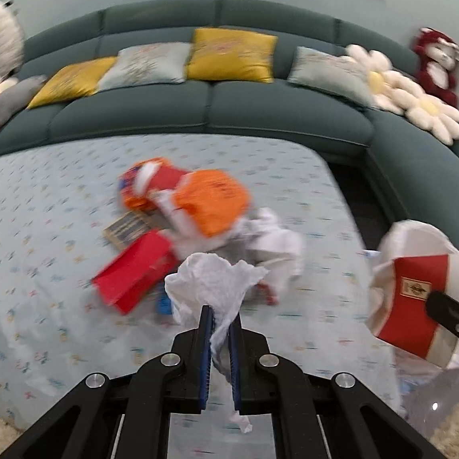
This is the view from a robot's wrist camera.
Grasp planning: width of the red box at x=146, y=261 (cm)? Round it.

5 cm

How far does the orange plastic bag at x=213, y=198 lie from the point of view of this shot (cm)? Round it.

26 cm

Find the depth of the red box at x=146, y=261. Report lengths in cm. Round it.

23 cm

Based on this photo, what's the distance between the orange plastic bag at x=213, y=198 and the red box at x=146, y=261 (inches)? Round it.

4 in

